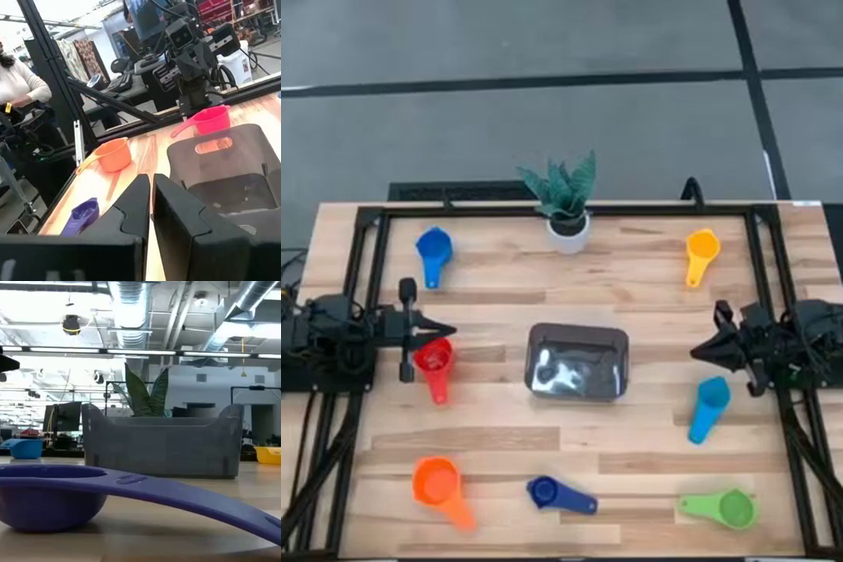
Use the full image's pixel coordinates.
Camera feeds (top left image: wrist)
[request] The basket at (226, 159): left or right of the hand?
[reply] right
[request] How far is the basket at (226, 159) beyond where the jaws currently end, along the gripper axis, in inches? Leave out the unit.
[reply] 10.0
